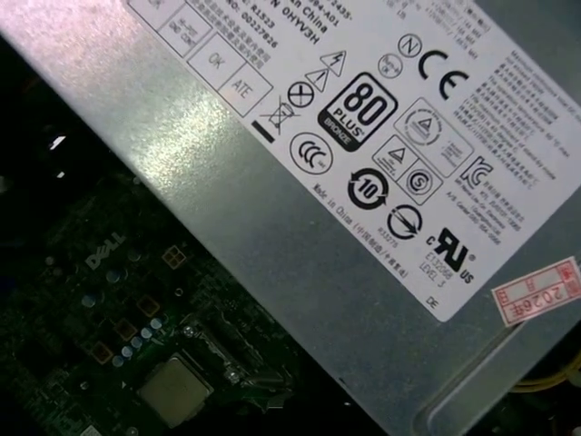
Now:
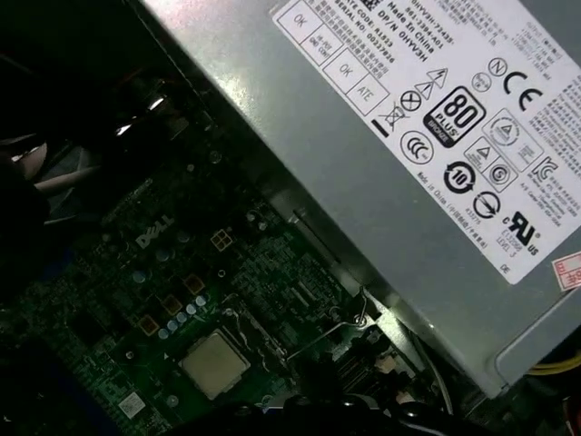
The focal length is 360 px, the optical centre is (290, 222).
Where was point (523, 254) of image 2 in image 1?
[454, 283]
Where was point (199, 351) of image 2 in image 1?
[157, 377]
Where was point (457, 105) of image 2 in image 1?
[360, 97]
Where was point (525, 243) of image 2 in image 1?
[456, 269]
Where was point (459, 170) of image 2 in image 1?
[367, 179]
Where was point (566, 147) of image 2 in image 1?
[502, 143]
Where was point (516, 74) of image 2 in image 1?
[433, 53]
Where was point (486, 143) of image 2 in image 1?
[400, 144]
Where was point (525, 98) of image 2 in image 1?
[446, 83]
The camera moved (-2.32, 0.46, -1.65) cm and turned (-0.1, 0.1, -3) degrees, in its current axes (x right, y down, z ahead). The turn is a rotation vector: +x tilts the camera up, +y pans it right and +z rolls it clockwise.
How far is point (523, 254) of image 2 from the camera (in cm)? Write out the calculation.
Same point in image 1: (454, 283)
Lens distortion: small
Without the rotation = (454, 283) rotated by (0.1, -0.1, 3) degrees = (450, 291)
Disparity in x = 450 - 523 = -73 px
Pixels from centre = 450 - 290 = 160 px
Depth = (focal length * move right - pixels from centre * move ahead) / disparity = (360 * (-2.32) - 160 * (-1.65)) / (-73) = (-835.2 - (-264)) / (-73) = -571.2 / (-73) = 7.8 cm
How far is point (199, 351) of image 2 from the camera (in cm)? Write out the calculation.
Same point in image 1: (157, 377)
Lens distortion: small
Without the rotation = (157, 377) rotated by (0.1, -0.1, 3) degrees = (148, 369)
Disparity in x = 148 - 199 = -51 px
Pixels from centre = 148 - 290 = -142 px
Depth = (focal length * move right - pixels from centre * move ahead) / disparity = (360 * (-2.32) - (-142) * (-1.65)) / (-51) = (-835.2 - 234.3) / (-51) = -1069.5 / (-51) = 21.0 cm
